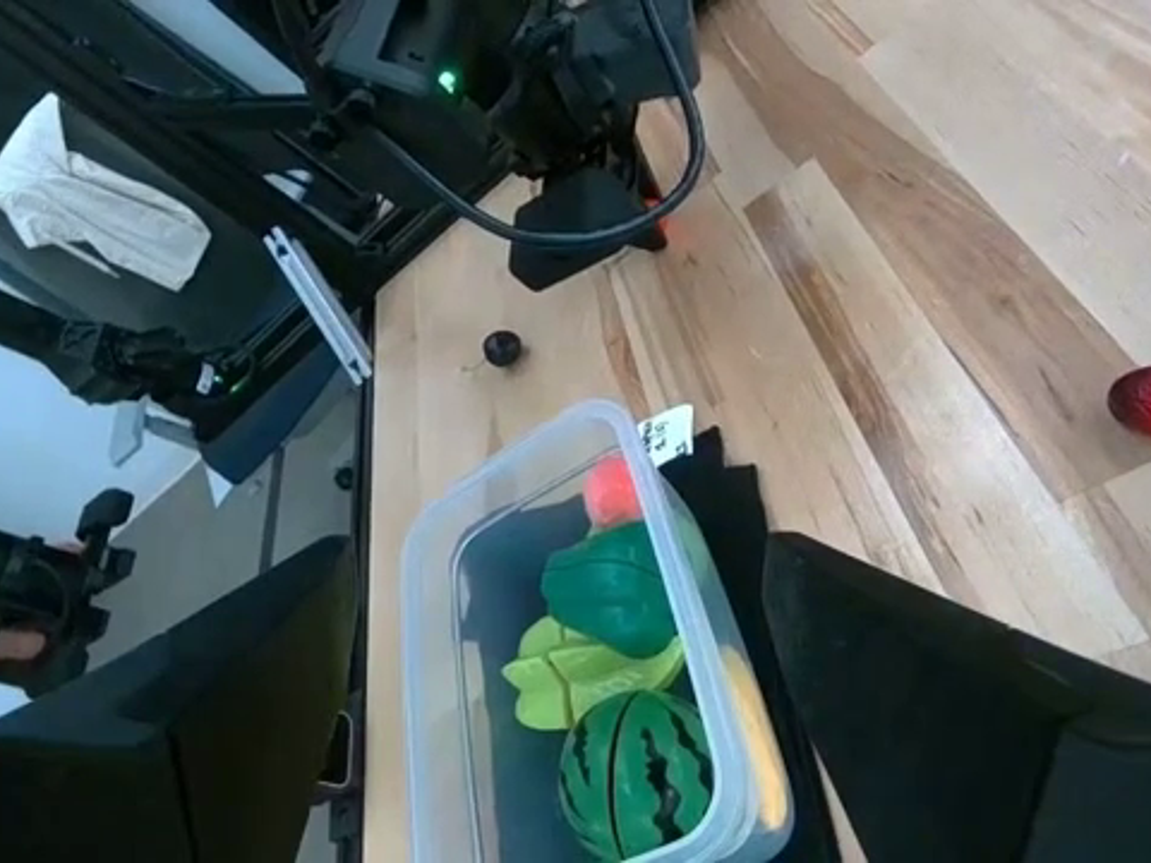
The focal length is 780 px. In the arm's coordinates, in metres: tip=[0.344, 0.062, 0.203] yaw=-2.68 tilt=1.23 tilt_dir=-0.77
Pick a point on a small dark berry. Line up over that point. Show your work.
Small dark berry: at (499, 348)
Going straight down, the gripper lands at: (1031, 848)
Offset right in the picture ≈ -0.174 m
Offset up in the picture ≈ 0.313 m
Picture right, in the arm's axes = (cos(yaw), sin(yaw)) = (cos(-2.68), sin(-2.68)) = (-0.895, -0.445)
Picture up, in the arm's axes = (-sin(yaw), cos(yaw)) = (0.445, -0.895)
Move = offset right × picture right + offset up × picture up = -0.174 × (-0.895, -0.445) + 0.313 × (0.445, -0.895) = (0.295, -0.203) m
New position = tip + move = (0.344, 0.062) + (0.295, -0.203) = (0.639, -0.141) m
Length of the move = √(0.295² + (-0.203)²) = 0.358 m
Lined up already (within 0.02 m)? 0.358 ≥ 0.02, so no
